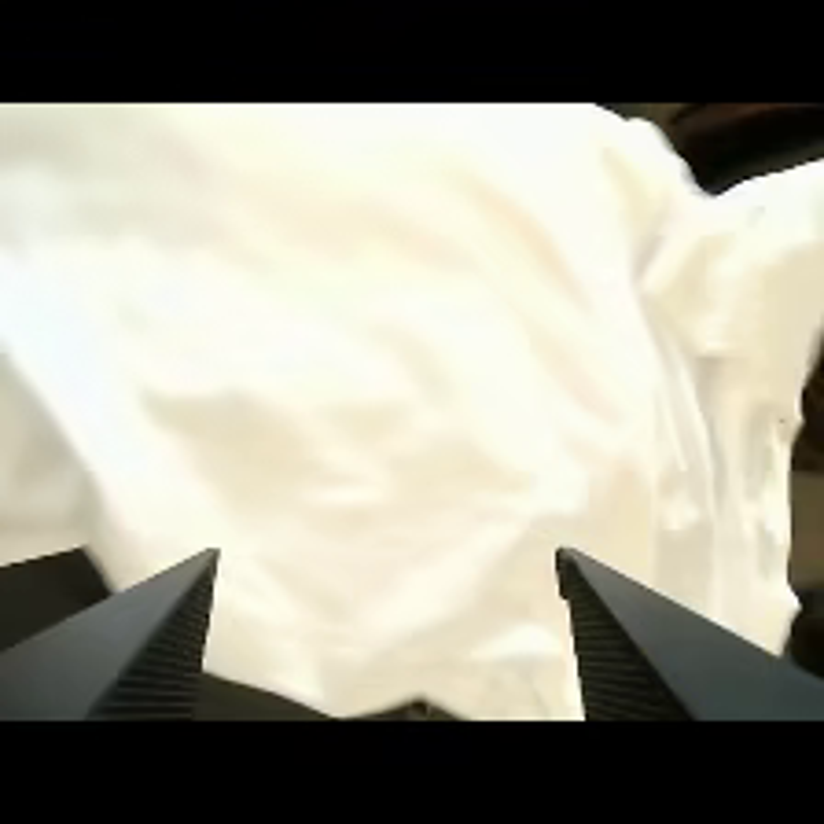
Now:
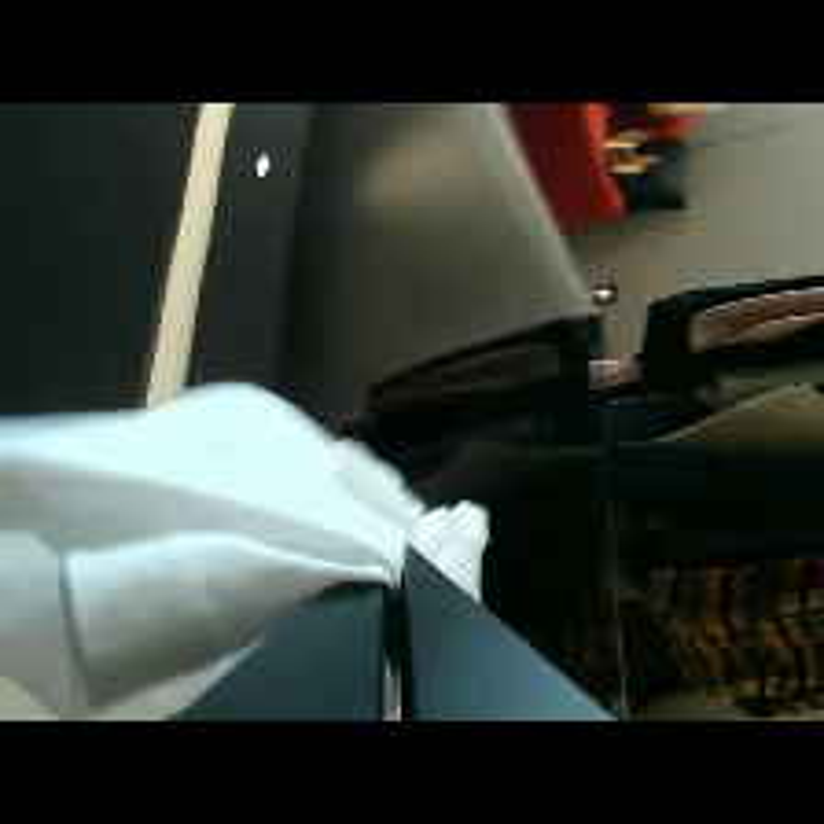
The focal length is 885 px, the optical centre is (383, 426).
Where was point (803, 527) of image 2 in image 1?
out of view
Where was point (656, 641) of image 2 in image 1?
out of view
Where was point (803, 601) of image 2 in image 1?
out of view
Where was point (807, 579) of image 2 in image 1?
out of view
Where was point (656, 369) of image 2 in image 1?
out of view
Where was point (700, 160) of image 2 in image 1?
out of view
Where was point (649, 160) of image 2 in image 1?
out of view
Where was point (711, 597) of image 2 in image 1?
out of view
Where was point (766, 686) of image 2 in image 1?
out of view
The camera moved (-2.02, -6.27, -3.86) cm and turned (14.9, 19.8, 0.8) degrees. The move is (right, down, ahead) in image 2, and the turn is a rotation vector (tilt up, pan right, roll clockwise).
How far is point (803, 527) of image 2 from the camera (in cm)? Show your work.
In image 1: out of view, so can't triangulate
Depth by eye ≈ 126.2 cm
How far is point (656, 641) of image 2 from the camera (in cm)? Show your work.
In image 1: out of view, so can't triangulate
Depth by eye ≈ 146.2 cm
